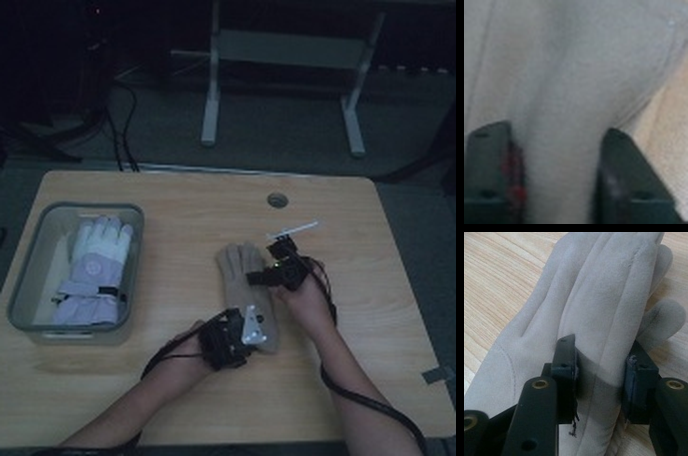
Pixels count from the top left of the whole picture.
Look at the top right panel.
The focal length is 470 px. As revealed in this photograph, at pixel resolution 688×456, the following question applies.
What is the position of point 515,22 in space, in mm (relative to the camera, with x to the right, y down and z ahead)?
(-15, -21, 112)

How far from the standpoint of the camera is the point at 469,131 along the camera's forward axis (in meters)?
0.105

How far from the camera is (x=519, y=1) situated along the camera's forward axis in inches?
4.47

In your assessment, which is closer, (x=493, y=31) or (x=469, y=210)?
(x=469, y=210)

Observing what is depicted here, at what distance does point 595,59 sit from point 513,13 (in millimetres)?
25

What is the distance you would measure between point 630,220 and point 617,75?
37 mm

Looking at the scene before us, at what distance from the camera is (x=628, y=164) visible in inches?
3.40

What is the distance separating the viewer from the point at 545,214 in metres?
0.087

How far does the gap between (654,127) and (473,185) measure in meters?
0.056

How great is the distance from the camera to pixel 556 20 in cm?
11.1

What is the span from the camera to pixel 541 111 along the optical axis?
0.325 ft

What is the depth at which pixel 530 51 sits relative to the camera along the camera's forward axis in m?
0.111

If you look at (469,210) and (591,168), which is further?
(591,168)

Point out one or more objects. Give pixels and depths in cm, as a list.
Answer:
- cuff [562, 105]: 9.8 cm

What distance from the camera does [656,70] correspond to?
106 mm

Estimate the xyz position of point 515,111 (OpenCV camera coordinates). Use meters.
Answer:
(-0.014, 0.000, 0.105)

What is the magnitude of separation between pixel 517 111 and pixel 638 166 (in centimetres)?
3.2
